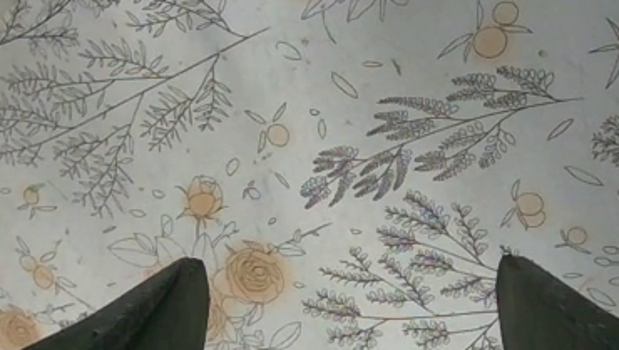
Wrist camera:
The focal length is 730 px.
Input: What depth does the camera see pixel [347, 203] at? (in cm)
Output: I'd say 28.6 cm.
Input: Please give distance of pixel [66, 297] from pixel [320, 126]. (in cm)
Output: approx 16.5 cm
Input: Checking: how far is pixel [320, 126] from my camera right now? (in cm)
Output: It's about 27.9 cm away.
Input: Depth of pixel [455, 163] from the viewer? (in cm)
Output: I'd estimate 26.4 cm.
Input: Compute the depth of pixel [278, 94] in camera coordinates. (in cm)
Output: Maybe 28.1 cm.
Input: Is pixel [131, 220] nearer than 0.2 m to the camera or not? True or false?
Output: False
